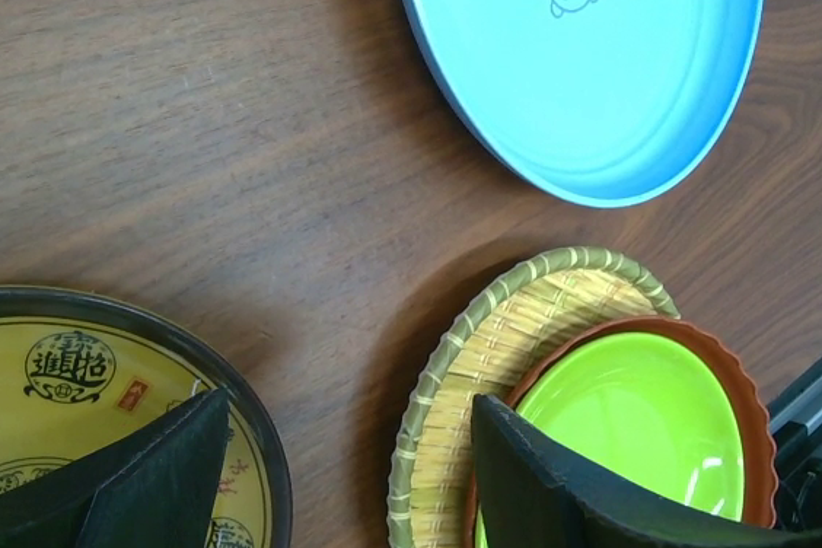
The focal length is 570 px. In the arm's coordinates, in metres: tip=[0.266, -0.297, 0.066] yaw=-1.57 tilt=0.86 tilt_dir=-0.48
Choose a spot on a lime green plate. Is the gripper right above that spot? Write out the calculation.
Lime green plate: pixel (634, 402)
Where the gripper would land: (279, 368)
Gap right in the picture: about 0.155 m
Gap up in the picture: about -0.026 m
Picture right, in the arm's axes = (cos(yaw), sin(yaw)) = (cos(-1.57), sin(-1.57)) = (0.001, -1.000)
Picture up, in the arm's axes = (-sin(yaw), cos(yaw)) = (1.000, 0.001)
Move = gap right * picture right + gap up * picture up = 0.155 * (0.001, -1.000) + (-0.026) * (1.000, 0.001) = (-0.026, -0.155) m
Target = tip + move = (0.266, -0.297) + (-0.026, -0.155) = (0.240, -0.452) m
Length of the move = sqrt((-0.026)^2 + (-0.155)^2) = 0.157 m
Lined up (within 0.02 m)? 0.157 >= 0.02, so no
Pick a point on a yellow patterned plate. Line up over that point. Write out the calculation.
Yellow patterned plate: pixel (25, 379)
Where the gripper would land: (279, 368)
Gap right in the picture: about -0.074 m
Gap up in the picture: about 0.005 m
Picture right, in the arm's axes = (cos(yaw), sin(yaw)) = (cos(-1.57), sin(-1.57)) = (0.001, -1.000)
Picture up, in the arm's axes = (-sin(yaw), cos(yaw)) = (1.000, 0.001)
Move = gap right * picture right + gap up * picture up = -0.074 * (0.001, -1.000) + 0.005 * (1.000, 0.001) = (0.005, 0.074) m
Target = tip + move = (0.266, -0.297) + (0.005, 0.074) = (0.271, -0.223) m
Length of the move = sqrt(0.005^2 + 0.074^2) = 0.074 m
Lined up before the move (within 0.02 m)? 0.074 >= 0.02, so no
